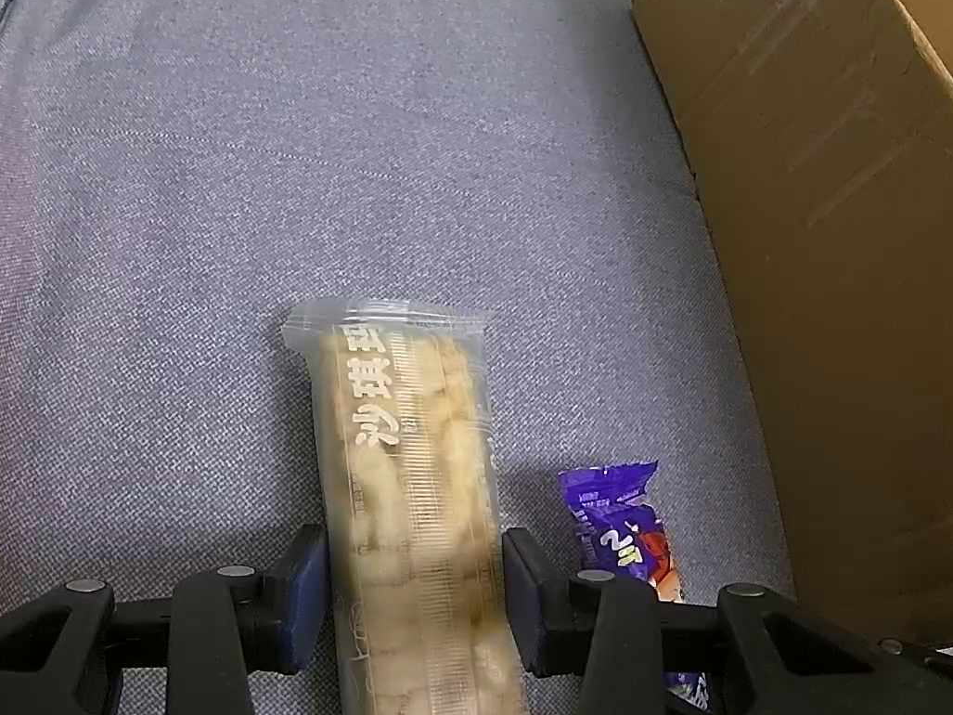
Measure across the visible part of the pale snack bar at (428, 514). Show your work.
Real size ~ 3.8 cm
Opposite edges: (327, 527), (496, 507)
Size in the image = sqrt((496 - 327)**2 + (527 - 507)**2) = 170 px
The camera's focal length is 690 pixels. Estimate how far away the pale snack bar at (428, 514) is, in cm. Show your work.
Distance from the camera = focal length * real size / size in the image = 690 * 3.8 / 170 = 15.4 cm
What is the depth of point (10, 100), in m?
0.190
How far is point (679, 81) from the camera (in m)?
0.298
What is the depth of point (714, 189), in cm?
27.6
